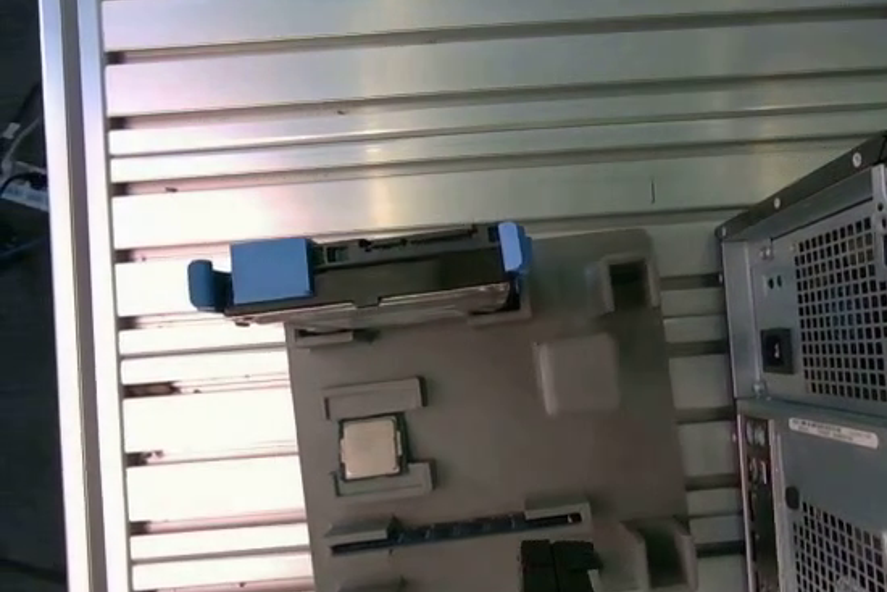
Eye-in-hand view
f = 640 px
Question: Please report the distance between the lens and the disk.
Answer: The depth is 8.8 in.

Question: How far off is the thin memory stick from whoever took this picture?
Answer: The depth is 13.9 in.

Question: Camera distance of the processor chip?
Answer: It's 14.0 in away.

